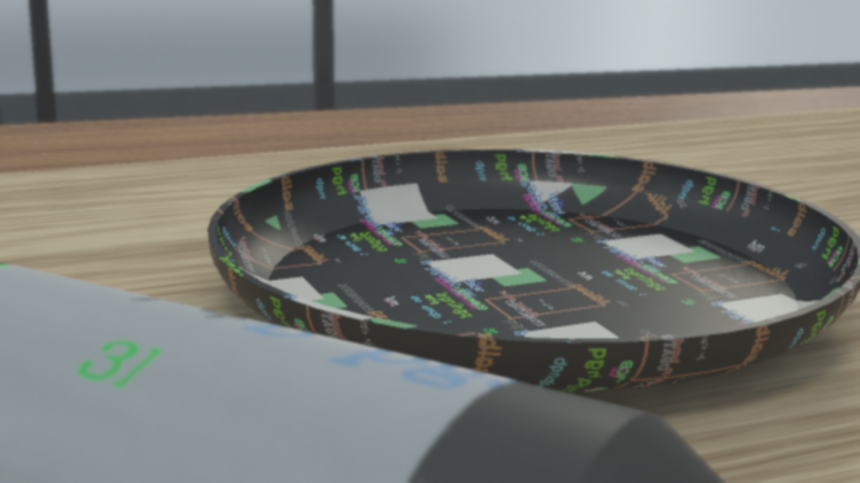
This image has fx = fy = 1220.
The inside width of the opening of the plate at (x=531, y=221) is 183 millimeters.
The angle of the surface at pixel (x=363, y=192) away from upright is 42°.
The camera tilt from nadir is 73°.
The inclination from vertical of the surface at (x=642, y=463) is 58°.
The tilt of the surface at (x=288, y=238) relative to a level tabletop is 33°.
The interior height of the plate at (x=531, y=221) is 18 millimeters.
